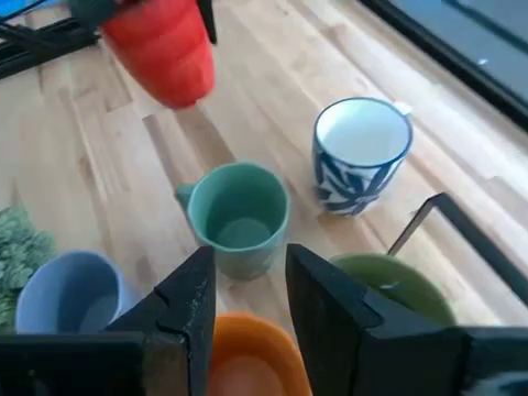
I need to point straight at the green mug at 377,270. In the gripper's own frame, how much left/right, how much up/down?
9.8cm to the right; 7.7cm down
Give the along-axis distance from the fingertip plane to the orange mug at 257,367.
12.0cm
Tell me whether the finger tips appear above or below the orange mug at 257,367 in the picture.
above
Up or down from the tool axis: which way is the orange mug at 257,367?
down
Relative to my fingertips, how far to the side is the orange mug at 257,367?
1.9cm to the right
